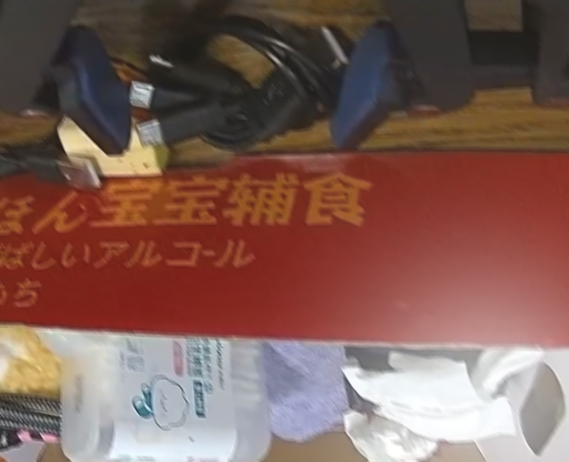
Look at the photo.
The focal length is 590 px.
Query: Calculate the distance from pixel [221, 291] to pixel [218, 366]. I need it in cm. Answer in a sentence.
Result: The estimated distance from pixel [218, 366] to pixel [221, 291] is 10.5 cm.
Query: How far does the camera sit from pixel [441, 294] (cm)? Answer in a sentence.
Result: Measured from the camera, pixel [441, 294] is 14.4 cm away.
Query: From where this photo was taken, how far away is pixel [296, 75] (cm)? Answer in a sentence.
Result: The camera is separated from pixel [296, 75] by 15.6 cm.
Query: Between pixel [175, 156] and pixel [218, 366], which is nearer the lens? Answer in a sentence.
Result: Of pixel [218, 366] and pixel [175, 156], the camera is closer to pixel [175, 156].
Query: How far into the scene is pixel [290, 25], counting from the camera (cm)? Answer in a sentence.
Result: The picture puts pixel [290, 25] at a depth of 15.8 cm.
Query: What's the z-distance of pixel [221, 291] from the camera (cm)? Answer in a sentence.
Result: Pixel [221, 291] sits 15.5 cm from the camera.
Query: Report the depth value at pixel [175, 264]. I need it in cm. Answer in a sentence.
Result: Pixel [175, 264] sits 16.4 cm from the camera.
